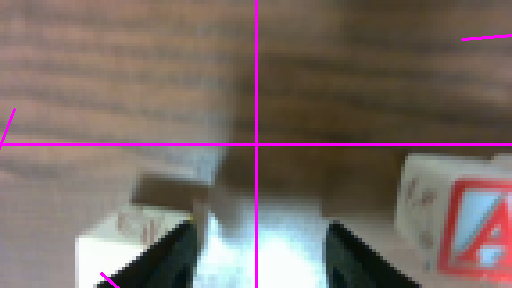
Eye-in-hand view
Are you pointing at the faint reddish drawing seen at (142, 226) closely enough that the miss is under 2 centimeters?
No.

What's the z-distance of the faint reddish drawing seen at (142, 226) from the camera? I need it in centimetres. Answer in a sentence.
It's about 10.1 centimeters away.

